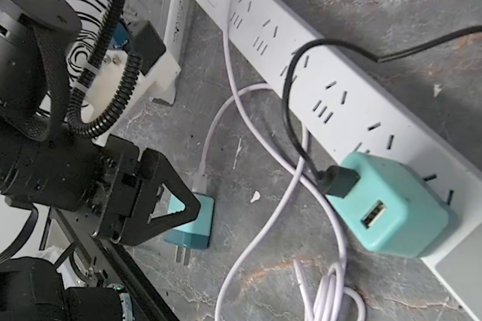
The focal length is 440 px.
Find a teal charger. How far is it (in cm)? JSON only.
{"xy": [389, 210], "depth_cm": 19.9}
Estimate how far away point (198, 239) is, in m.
0.40
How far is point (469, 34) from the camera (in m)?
0.27
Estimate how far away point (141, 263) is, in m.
0.48
